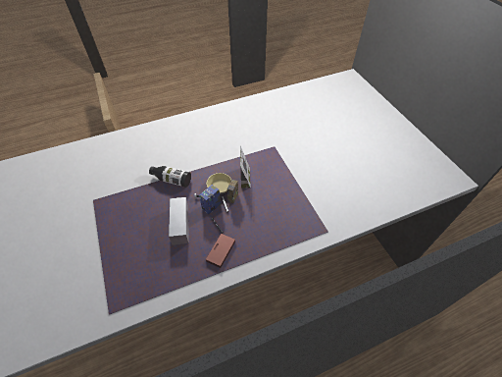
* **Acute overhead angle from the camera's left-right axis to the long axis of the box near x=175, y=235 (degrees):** 83
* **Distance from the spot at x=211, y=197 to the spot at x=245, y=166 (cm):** 18.3
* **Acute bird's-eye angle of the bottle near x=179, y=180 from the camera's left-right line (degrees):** 18
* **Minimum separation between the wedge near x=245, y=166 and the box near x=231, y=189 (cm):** 2.8
